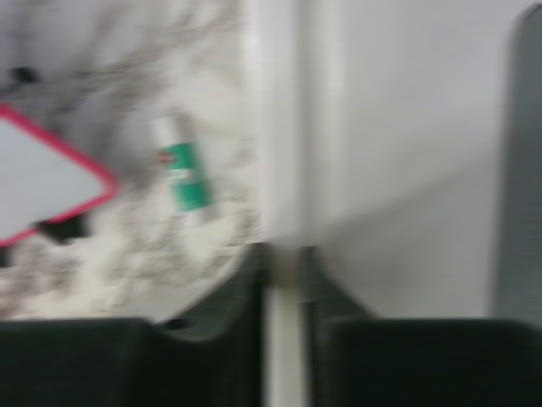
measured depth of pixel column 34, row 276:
42.9 centimeters.
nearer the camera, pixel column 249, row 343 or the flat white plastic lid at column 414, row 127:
Pixel column 249, row 343.
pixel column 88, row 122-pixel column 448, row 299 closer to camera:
Pixel column 448, row 299.
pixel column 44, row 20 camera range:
33.9 centimeters.
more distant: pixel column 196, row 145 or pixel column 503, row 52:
Pixel column 196, row 145.
